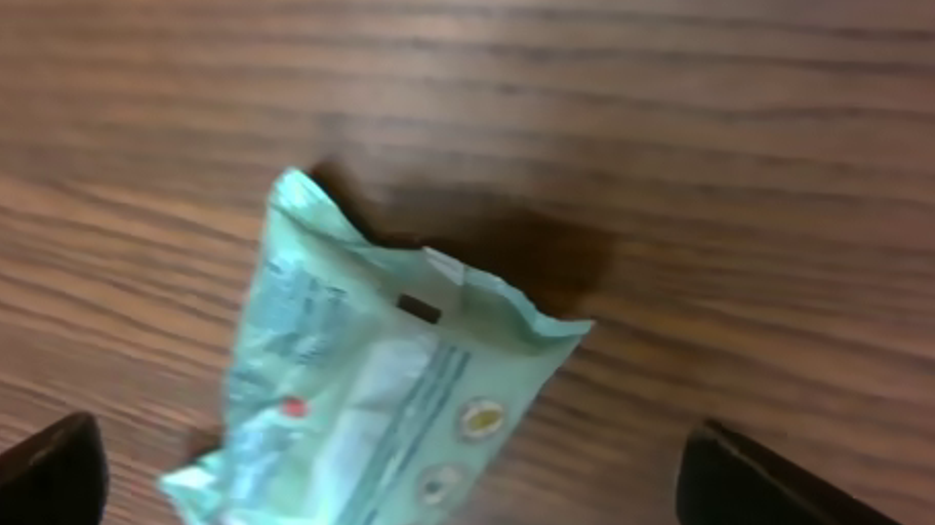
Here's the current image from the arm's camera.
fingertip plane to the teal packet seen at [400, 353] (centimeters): 3.6
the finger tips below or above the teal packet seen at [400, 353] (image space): below
